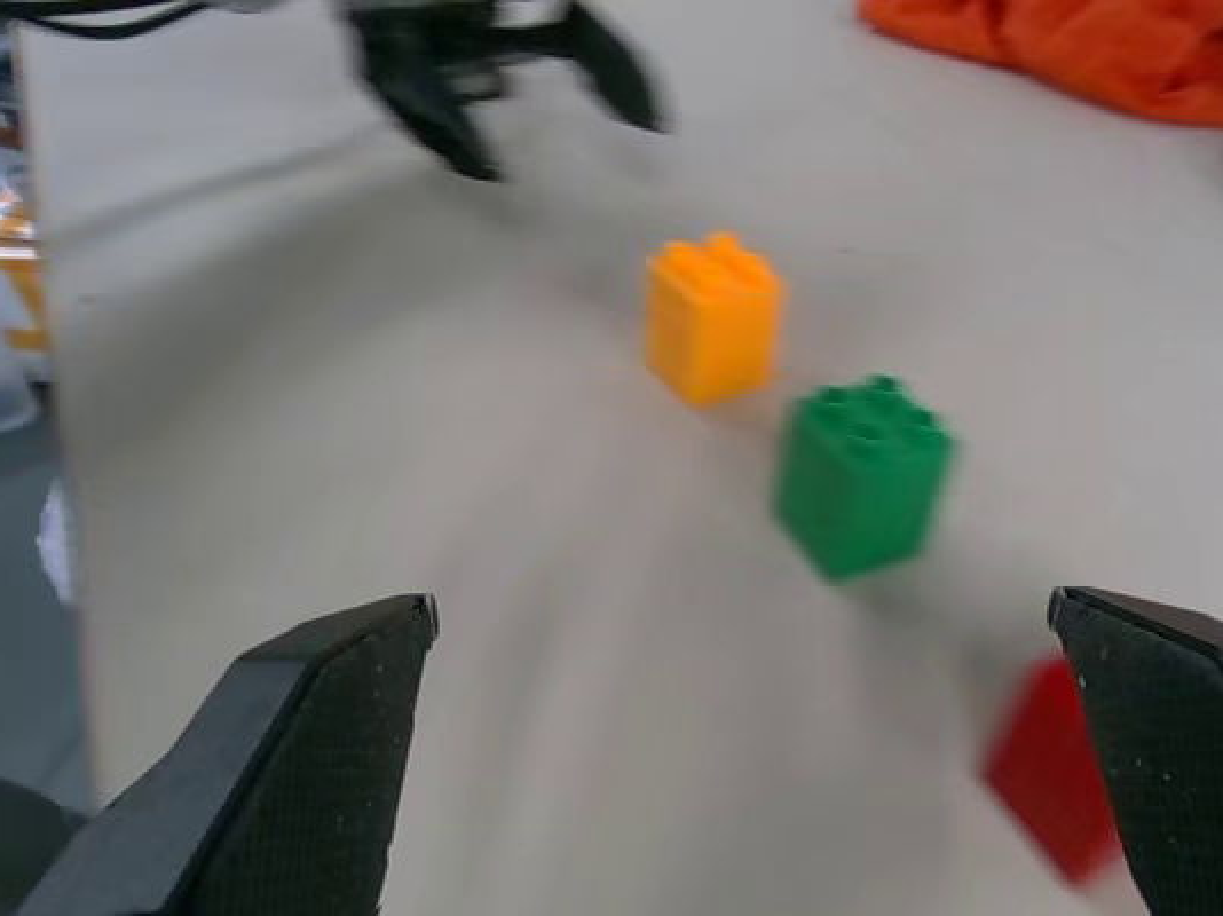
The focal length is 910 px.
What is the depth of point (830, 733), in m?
0.202
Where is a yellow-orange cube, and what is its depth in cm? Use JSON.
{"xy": [715, 296], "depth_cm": 27.0}
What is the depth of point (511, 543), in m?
0.240
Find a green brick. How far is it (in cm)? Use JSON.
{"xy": [864, 452], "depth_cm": 21.7}
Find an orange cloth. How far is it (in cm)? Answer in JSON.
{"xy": [1205, 62], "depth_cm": 53.9}
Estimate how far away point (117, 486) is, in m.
0.246
